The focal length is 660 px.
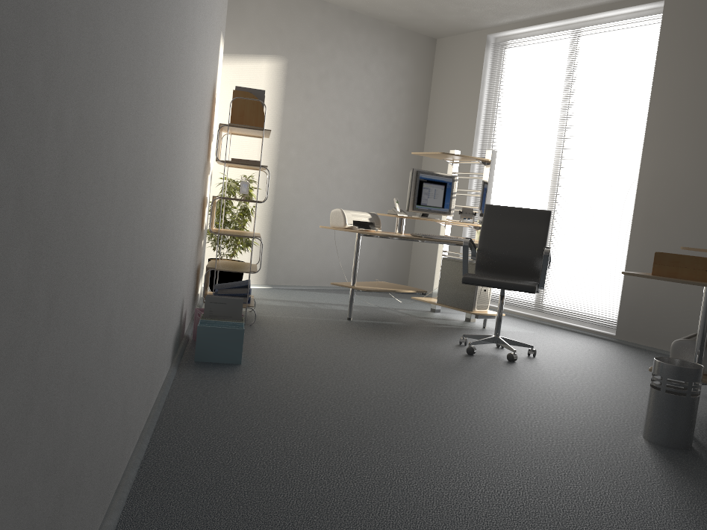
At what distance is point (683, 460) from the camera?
2740mm

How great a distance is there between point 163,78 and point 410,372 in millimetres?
2301

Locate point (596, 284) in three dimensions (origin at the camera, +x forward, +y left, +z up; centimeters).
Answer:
(603, -223, -17)

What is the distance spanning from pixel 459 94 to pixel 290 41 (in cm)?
201

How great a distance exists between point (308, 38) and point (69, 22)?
6110 mm

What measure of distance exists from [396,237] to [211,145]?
1560 millimetres

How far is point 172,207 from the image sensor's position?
2.67 m

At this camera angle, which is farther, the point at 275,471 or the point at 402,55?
the point at 402,55

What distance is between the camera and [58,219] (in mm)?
1031

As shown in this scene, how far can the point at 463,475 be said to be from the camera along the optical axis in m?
2.33

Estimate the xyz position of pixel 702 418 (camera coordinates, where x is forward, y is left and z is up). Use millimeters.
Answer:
(3470, -1851, -813)

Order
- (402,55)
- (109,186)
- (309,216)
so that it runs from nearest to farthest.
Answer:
(109,186)
(309,216)
(402,55)

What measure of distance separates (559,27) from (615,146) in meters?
1.41

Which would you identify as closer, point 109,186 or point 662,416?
point 109,186

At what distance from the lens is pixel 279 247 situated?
690 centimetres

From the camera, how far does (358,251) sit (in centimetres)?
533

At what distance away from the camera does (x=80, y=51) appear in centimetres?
107

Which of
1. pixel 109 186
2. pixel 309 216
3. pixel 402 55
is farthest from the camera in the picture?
pixel 402 55

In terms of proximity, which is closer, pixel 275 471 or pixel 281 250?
pixel 275 471

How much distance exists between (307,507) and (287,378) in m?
1.46

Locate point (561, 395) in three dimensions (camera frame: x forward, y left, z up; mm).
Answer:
(3640, -1149, -721)

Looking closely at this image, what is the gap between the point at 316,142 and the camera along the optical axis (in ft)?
23.0

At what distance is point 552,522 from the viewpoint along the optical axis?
2.02 meters
